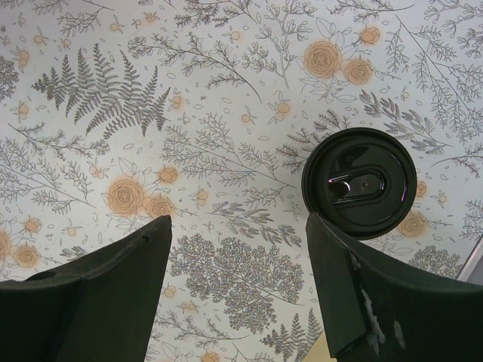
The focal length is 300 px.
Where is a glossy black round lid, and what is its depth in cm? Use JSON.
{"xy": [359, 173], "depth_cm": 22.2}
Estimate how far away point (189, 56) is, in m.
0.32
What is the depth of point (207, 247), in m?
0.34
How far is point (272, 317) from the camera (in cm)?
33.8
